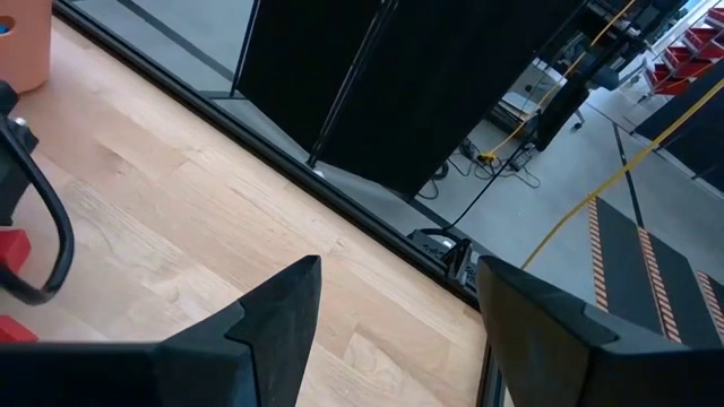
(1) How much lateral travel brings the tool tip in line with the red block at pixel (14,237)?
A: 27.8 cm left
B: 27.8 cm right
Solution: A
(2) Distance the end effector must still advance to draw even with the red block at pixel (14,237)?
A: 15.3 cm
B: 21.6 cm
Solution: A
